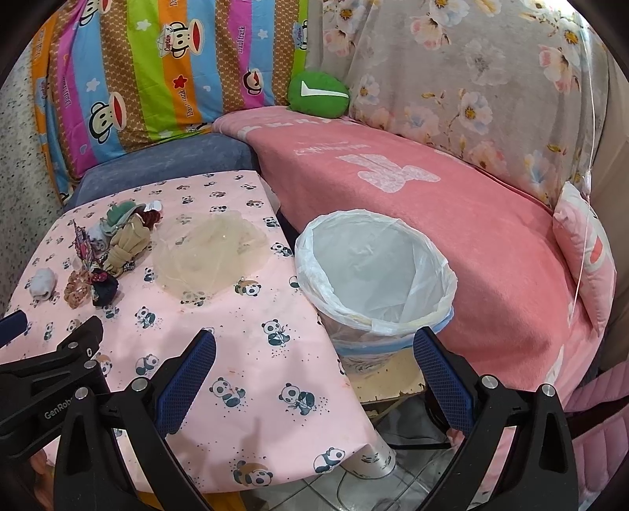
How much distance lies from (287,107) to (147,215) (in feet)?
3.85

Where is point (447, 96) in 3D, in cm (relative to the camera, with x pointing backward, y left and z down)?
(-72.2, -54.6, -69.9)

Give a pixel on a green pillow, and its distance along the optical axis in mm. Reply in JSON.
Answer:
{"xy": [319, 94], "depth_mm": 1103}

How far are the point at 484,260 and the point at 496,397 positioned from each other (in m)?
0.39

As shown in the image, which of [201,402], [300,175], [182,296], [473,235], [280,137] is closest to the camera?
[201,402]

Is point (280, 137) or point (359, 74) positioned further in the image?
point (359, 74)

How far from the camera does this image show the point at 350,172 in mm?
540

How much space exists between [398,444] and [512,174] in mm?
1148

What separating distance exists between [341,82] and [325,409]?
1.52 metres

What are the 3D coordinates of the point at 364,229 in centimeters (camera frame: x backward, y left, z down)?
(-46.1, -9.3, -6.7)

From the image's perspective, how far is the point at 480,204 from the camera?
0.53 meters

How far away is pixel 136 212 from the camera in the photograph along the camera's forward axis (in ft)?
1.13

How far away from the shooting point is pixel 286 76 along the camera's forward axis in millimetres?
1064

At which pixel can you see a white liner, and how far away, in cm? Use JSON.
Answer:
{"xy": [374, 275], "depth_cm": 51.8}

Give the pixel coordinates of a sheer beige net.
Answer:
(212, 256)

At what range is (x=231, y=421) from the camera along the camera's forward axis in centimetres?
18.8

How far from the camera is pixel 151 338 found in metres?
0.24

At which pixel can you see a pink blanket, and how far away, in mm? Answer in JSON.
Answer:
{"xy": [433, 204], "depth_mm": 483}

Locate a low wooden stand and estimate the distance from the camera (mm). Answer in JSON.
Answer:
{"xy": [389, 377], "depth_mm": 477}

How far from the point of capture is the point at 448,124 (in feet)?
2.63

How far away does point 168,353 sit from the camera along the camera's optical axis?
0.23 meters

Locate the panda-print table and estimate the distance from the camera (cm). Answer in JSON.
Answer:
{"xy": [244, 354], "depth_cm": 24.5}

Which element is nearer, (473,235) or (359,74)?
(473,235)
